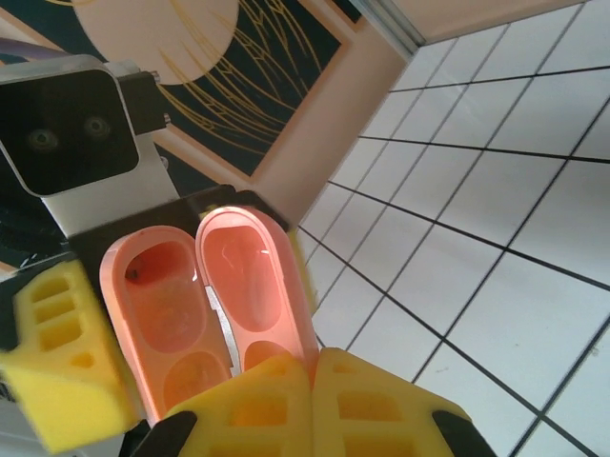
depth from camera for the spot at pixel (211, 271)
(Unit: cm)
It's roughly 8.9 centimetres from the lens.
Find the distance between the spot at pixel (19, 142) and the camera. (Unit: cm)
Its depth is about 12.6 centimetres.
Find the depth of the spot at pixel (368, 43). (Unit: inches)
I'd estimate 28.6 inches.
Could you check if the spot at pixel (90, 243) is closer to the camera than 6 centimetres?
No
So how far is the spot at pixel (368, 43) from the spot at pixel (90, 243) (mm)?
719 millimetres or so.
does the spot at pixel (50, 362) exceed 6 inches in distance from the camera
No
